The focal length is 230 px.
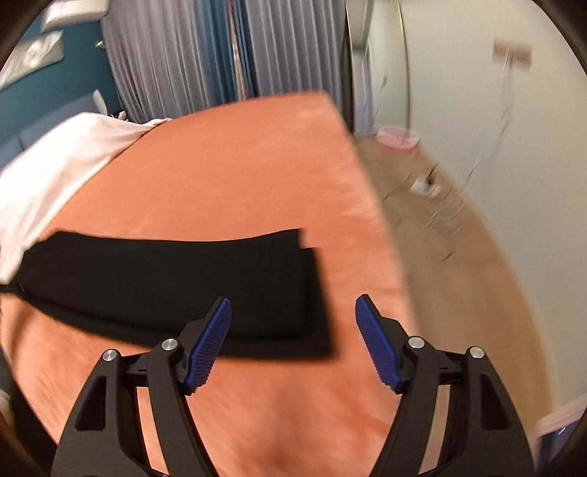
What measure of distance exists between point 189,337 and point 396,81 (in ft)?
8.02

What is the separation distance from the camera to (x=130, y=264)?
0.26 metres

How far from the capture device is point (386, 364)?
68 millimetres

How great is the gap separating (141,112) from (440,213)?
2.81m

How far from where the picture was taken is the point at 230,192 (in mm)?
383

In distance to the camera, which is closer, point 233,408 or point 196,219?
point 233,408

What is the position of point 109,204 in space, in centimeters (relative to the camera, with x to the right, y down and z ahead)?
(-50.0, -10.1, 45.9)

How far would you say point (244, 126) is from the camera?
0.74 m

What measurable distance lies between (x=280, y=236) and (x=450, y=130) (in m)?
1.48

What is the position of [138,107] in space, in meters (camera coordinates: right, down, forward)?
(-1.659, -1.454, 1.685)

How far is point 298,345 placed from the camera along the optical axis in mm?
166

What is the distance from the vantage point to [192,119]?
1156mm

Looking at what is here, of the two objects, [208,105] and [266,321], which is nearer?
[266,321]

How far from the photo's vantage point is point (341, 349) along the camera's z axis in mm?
169

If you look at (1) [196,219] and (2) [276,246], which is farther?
(1) [196,219]

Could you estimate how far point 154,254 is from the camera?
10.72 inches

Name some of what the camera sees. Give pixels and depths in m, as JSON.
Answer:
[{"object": "pink bowl", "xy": [398, 138], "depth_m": 1.547}, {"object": "pants", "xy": [165, 279], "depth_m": 0.235}]

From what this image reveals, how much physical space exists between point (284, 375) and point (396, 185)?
128.7 cm
